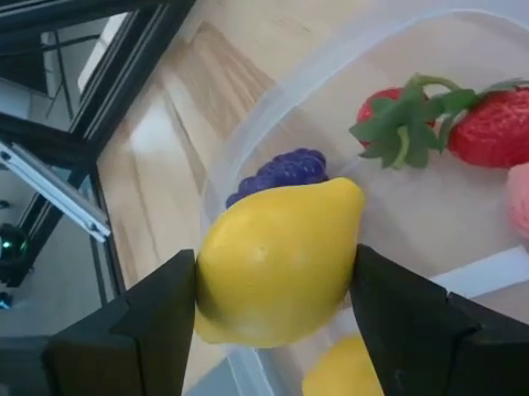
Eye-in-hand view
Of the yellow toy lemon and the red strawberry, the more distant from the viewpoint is the red strawberry.
